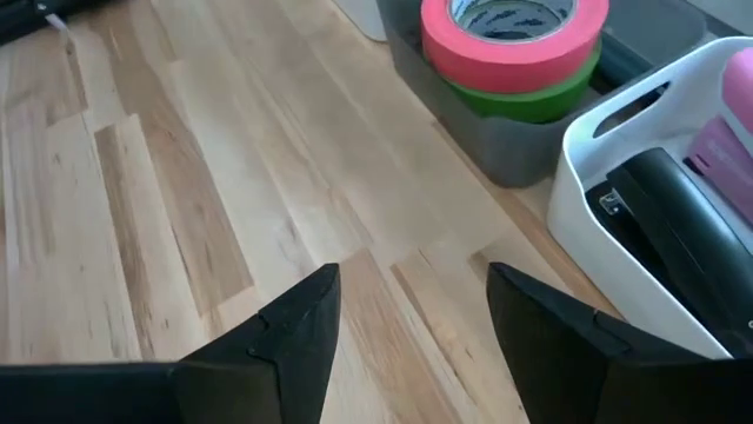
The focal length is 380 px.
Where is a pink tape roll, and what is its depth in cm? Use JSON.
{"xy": [506, 46], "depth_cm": 23.4}
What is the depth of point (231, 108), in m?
0.356
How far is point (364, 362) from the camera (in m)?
0.237
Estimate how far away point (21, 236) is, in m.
0.319
